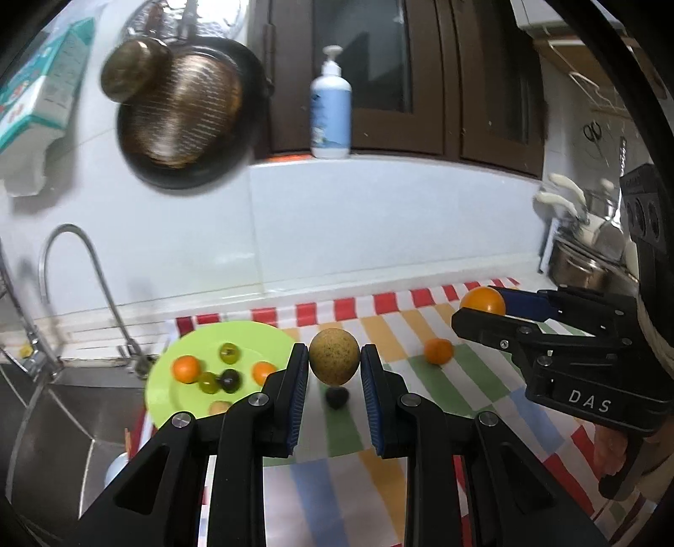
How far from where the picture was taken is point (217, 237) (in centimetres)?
35.7

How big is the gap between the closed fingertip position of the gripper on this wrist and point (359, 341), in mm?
256

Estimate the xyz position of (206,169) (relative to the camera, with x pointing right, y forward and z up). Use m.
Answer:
(-0.167, 0.285, 0.152)

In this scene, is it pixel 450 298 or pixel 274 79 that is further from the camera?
pixel 450 298

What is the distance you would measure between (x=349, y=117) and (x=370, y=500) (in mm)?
479

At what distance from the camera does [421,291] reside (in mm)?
471

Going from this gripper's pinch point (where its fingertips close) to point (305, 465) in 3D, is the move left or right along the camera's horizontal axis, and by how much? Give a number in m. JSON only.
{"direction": "left", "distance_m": 0.028}

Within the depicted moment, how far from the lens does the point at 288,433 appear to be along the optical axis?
0.230ft

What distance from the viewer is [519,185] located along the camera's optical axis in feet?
1.457

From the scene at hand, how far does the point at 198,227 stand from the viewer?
0.341m

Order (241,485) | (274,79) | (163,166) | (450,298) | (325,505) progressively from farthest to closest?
(450,298), (274,79), (163,166), (325,505), (241,485)

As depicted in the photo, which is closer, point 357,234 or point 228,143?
point 228,143

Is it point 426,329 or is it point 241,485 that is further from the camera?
point 426,329

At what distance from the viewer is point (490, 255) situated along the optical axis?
1.695 ft

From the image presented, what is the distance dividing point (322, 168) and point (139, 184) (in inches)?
10.98

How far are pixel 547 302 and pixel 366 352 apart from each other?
13.3 cm

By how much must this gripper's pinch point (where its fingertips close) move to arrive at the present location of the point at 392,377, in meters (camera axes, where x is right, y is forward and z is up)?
(0.023, -0.035, -0.001)

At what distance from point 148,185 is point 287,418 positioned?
1.254 ft

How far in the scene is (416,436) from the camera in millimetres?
63

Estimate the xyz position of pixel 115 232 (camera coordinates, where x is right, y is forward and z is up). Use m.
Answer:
(-0.350, 0.297, 0.086)

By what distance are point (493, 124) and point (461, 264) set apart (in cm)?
35.5

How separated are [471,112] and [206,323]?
0.667 meters

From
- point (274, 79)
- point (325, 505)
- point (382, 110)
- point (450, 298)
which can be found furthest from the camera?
point (450, 298)

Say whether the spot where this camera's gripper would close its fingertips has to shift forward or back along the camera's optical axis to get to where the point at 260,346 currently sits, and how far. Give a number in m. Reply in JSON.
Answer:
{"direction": "forward", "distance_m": 0.223}

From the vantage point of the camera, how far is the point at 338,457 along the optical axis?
219mm

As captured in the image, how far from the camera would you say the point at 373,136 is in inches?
15.88

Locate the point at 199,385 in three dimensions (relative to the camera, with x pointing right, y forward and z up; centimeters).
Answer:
(-16.3, 26.9, -12.1)
